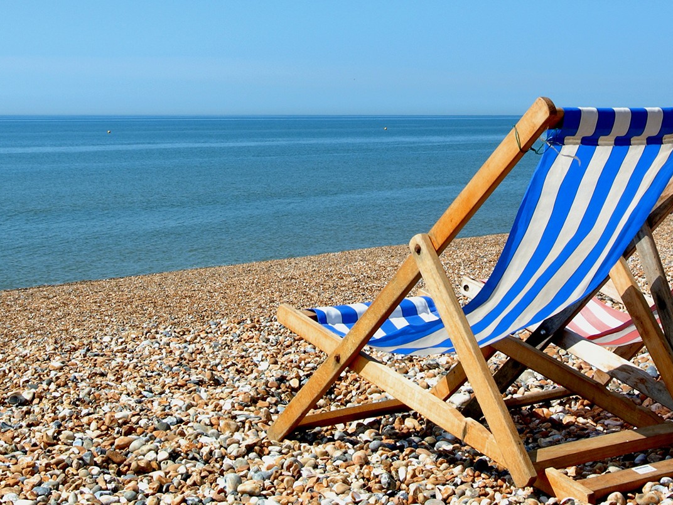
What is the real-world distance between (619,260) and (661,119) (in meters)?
0.77

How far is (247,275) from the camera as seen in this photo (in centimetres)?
1369

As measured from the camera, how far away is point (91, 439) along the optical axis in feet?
12.4

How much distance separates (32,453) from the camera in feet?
12.1

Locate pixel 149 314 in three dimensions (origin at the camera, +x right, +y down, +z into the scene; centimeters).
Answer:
(-232, 78, 1010)

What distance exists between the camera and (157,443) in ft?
12.1

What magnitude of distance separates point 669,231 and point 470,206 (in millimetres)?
15953

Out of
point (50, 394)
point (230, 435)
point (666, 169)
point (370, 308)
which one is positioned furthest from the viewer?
point (50, 394)

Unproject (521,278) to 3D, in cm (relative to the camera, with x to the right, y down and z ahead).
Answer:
(64, 9, 274)

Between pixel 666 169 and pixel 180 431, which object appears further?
pixel 180 431

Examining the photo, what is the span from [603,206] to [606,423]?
1.49 meters

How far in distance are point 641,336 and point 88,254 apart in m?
17.4

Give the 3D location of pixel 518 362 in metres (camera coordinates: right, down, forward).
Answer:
(0.78, 0.47, 3.37)

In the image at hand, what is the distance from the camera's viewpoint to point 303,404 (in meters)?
3.50

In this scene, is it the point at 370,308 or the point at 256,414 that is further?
the point at 256,414

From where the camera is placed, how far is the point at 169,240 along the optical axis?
20.8 m

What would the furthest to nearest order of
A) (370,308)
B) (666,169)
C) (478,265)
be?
(478,265) → (370,308) → (666,169)

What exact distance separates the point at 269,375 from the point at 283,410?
2.41 ft

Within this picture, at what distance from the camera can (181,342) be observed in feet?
19.7

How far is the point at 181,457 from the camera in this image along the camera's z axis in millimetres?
3531

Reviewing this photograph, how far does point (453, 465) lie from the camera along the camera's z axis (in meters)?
3.26

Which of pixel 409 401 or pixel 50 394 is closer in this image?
pixel 409 401

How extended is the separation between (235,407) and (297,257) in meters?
13.4
